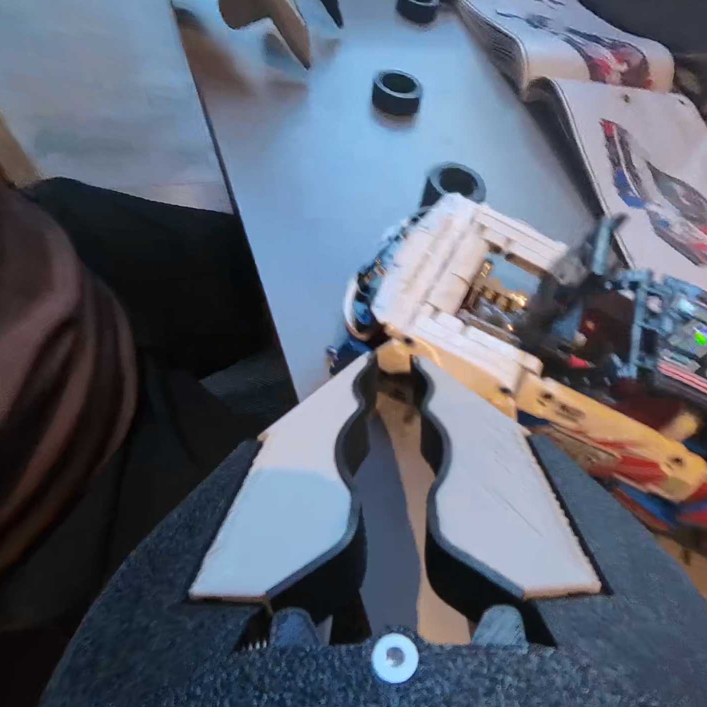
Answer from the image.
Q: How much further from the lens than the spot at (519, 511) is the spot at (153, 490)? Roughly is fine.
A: 20 cm
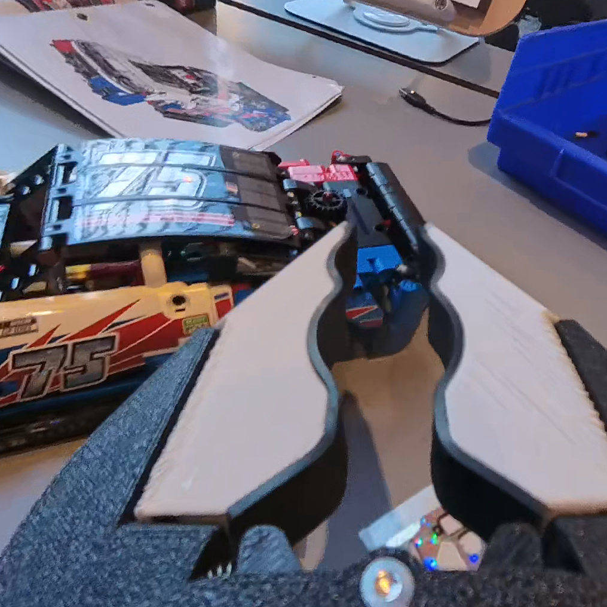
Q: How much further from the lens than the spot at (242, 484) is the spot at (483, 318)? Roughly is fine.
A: 2 cm
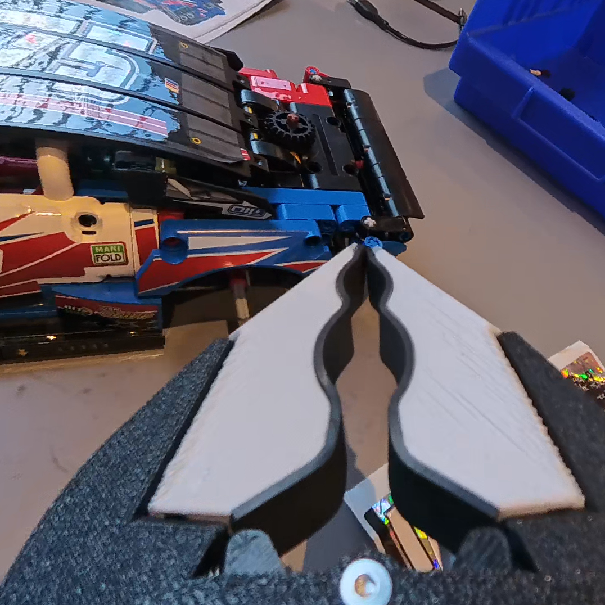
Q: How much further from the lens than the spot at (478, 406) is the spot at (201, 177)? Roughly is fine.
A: 8 cm
